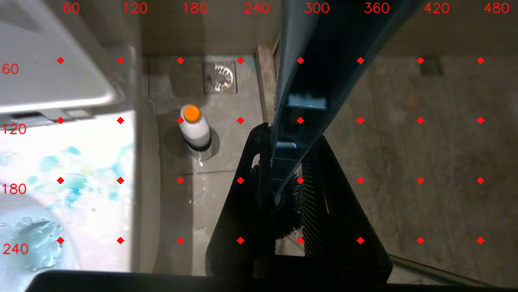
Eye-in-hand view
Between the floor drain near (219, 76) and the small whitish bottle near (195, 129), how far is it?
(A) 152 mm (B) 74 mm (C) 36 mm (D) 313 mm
D

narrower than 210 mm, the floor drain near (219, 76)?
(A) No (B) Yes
B

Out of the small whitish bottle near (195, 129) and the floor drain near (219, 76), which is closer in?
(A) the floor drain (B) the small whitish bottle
B

